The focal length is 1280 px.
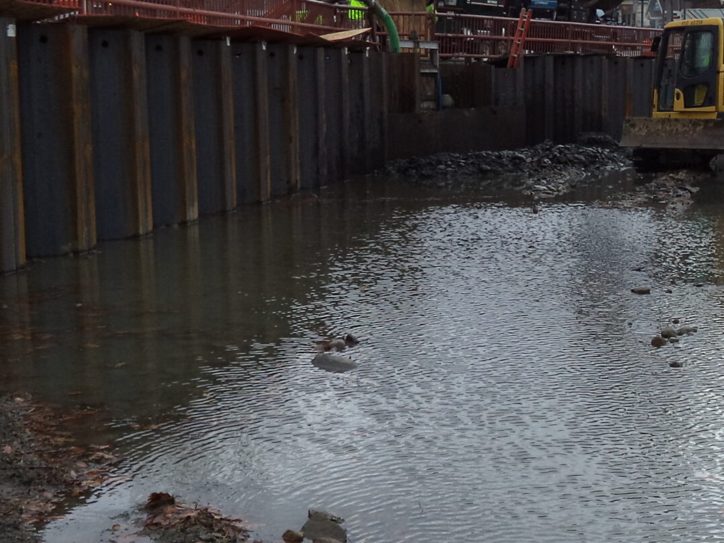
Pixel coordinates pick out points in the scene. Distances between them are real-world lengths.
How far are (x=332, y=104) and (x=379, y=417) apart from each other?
1557 cm

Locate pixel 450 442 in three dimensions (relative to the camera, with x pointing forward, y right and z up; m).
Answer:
(7.46, 0.52, -1.00)

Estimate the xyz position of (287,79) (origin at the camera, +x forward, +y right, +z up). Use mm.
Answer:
(20884, -1154, 3074)

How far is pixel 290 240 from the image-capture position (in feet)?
51.9

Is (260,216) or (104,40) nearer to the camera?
(104,40)

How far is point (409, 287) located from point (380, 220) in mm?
5353

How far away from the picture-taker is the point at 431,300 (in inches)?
462

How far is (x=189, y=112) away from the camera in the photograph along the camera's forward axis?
1731cm

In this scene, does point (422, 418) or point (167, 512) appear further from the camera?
point (422, 418)

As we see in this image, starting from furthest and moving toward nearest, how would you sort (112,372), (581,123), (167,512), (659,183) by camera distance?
(581,123), (659,183), (112,372), (167,512)

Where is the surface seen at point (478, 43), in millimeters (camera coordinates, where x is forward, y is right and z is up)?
(30264, 2776, 5381)

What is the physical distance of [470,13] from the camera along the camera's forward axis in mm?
33577

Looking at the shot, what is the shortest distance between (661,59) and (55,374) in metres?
18.5

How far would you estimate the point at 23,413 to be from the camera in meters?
7.99

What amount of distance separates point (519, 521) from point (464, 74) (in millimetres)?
22914

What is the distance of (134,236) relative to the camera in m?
15.8

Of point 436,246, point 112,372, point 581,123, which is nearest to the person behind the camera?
point 112,372

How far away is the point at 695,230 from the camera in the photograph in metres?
16.4

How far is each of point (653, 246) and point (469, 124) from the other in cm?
1291

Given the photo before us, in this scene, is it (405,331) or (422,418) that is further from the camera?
(405,331)

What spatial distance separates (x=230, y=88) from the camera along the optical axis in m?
18.7

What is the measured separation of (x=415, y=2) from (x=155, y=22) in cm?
1779

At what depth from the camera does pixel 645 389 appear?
334 inches
